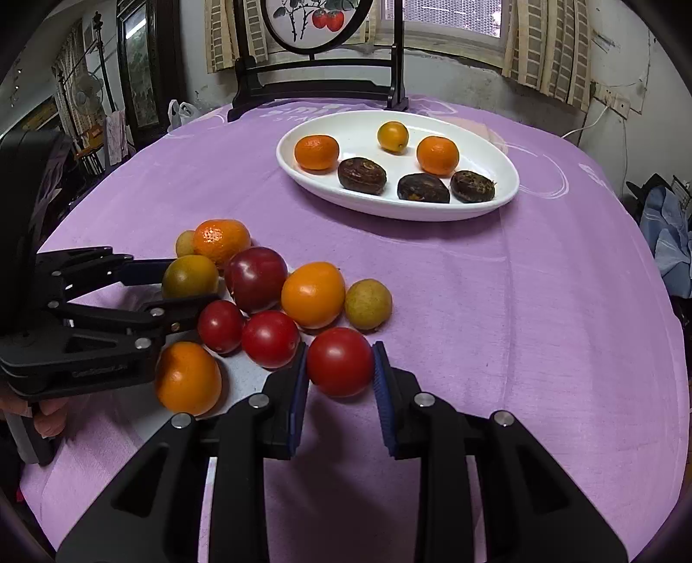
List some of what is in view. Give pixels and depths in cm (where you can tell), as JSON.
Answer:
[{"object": "red tomato", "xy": [340, 361], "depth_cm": 9.9}, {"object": "plate", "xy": [506, 173], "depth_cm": 22.3}, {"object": "round painted panel", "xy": [320, 26]}, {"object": "orange", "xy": [187, 376], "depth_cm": 10.3}]

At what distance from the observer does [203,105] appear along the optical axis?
3.678 feet

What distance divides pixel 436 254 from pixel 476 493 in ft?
0.51

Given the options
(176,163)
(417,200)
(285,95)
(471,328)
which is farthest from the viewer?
(285,95)

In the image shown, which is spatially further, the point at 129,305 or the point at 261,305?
the point at 129,305

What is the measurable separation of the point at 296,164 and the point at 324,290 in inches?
6.61

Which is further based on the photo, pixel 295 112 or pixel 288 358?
pixel 295 112

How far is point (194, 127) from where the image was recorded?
42.3cm

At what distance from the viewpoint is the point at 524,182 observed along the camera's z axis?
0.805 ft

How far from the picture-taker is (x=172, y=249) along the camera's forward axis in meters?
0.20

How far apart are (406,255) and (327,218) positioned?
0.07 metres

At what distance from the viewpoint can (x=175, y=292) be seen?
0.14 metres

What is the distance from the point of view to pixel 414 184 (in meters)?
0.19

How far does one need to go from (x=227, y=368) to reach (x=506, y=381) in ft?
0.52

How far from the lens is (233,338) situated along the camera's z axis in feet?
0.43

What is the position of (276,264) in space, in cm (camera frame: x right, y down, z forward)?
(-3.8, -1.1, 14.8)

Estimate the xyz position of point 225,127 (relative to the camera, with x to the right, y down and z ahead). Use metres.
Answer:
(-0.220, -0.291, 0.401)

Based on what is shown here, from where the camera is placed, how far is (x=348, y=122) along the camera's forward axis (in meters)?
0.31
